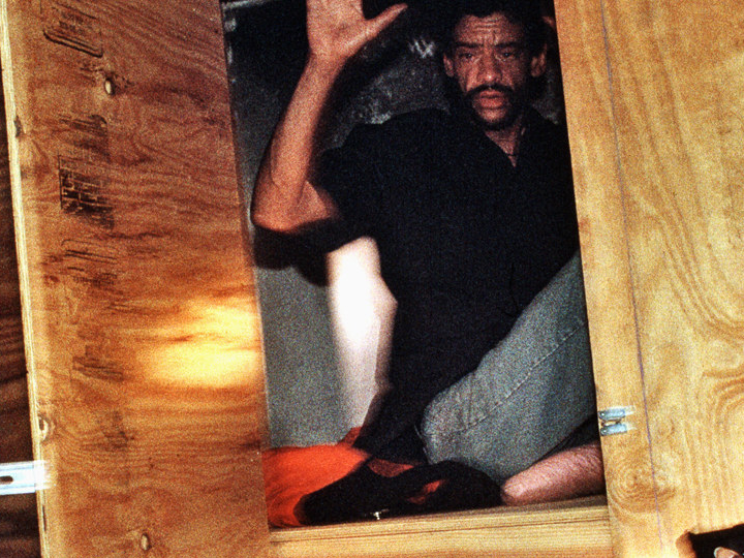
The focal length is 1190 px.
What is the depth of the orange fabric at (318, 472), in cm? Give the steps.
Edges: (262, 458), (366, 458)
Real size ≈ 25.6 cm
Apparent size = 366 - 262 = 104 px
Depth = focal length * real size / apparent size = 1190 * 25.6 / 104 = 292.9 cm
